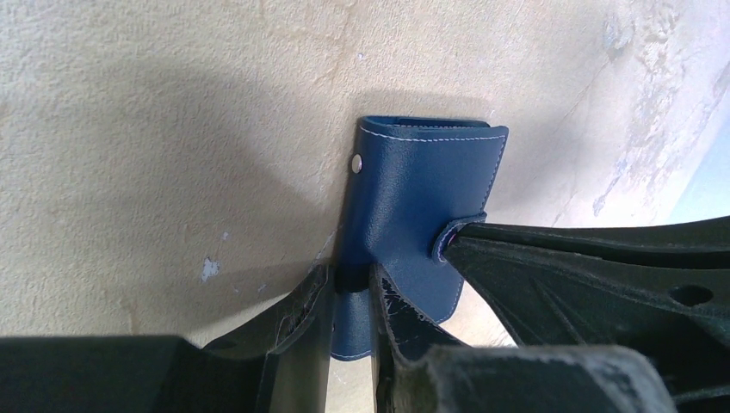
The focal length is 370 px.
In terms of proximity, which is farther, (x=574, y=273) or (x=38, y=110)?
(x=574, y=273)

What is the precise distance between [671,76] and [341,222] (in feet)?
1.067

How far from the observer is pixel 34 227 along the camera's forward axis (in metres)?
0.086

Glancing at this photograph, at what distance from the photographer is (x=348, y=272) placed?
14.8 cm

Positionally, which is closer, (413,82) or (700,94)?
(413,82)

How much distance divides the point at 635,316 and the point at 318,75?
12.3 cm

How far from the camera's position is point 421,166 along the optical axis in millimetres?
137

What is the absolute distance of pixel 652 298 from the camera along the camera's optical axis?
108mm

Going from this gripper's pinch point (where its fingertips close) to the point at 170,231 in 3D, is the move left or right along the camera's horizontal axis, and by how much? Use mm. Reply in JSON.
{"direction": "left", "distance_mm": 50}

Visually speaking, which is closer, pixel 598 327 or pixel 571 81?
pixel 598 327

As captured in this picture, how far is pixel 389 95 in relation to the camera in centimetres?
13.2

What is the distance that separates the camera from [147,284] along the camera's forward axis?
0.108 m

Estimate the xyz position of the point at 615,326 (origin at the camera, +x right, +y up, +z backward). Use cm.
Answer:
(8.0, -3.8, -12.0)

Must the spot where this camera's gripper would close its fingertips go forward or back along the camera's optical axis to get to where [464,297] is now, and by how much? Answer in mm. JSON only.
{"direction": "forward", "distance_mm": 99}

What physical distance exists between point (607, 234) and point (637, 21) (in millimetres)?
170

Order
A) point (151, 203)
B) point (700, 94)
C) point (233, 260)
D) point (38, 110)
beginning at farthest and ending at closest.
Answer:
point (700, 94) → point (233, 260) → point (151, 203) → point (38, 110)

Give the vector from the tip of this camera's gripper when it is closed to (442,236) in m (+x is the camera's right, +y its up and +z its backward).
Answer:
(0.039, 0.014, -0.013)

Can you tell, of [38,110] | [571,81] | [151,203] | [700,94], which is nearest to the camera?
[38,110]

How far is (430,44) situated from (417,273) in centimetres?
9.5

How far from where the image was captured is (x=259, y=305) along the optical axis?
0.455 feet

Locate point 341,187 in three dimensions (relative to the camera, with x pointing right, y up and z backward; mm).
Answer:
(-11, 9, -138)

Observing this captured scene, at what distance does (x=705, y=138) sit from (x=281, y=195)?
612mm

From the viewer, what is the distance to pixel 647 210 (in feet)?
1.536

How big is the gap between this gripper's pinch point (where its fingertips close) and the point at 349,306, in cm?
1.6

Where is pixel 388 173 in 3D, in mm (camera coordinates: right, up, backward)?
(6, 13, -131)

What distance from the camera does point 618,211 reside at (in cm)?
38.5

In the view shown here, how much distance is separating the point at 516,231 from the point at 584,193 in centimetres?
19.1
